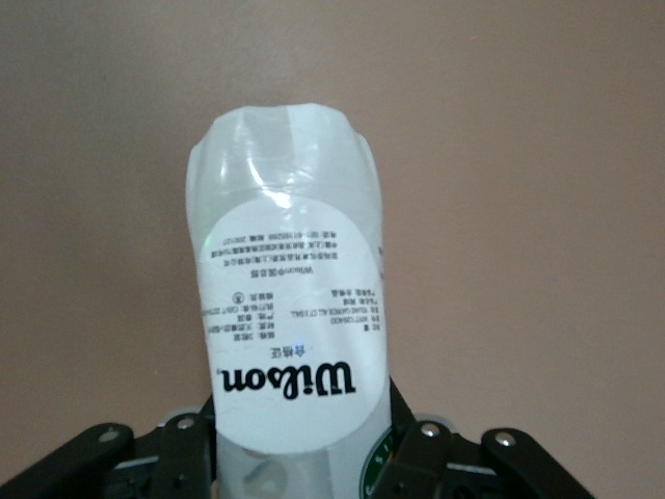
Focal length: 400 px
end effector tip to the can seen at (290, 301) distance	68 mm
